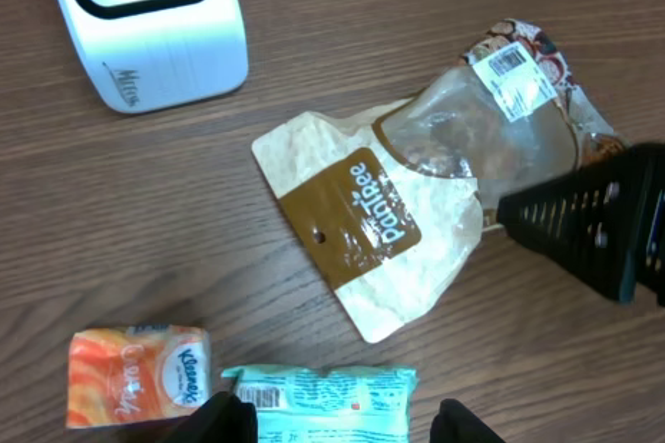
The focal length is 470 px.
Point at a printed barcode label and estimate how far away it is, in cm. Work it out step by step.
Location: (518, 83)
Opposite edges: (495, 52), (535, 110)
Size in pixels = √((535 - 495)² + (110 - 52)²) = 70 px
Physical size ≈ 4.6 cm
Distance = focal length × physical size / size in pixels = 470 × 4.6 / 70 = 30.9 cm
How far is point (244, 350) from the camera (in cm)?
30.1
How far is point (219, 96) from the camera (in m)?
0.32
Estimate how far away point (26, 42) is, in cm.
29.5
